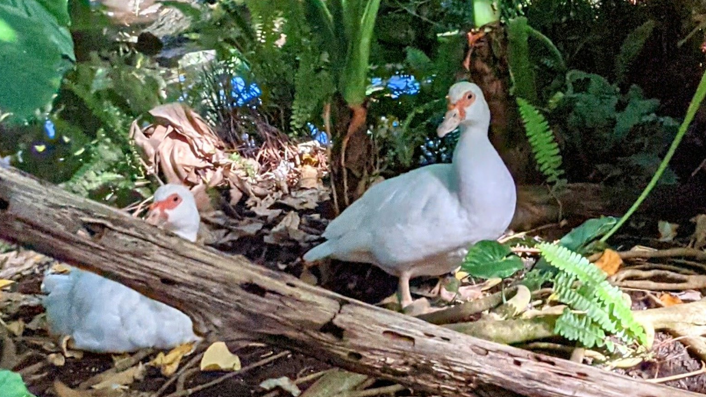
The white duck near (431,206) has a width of 23.9 cm.
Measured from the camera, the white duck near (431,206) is 351.9 cm away.
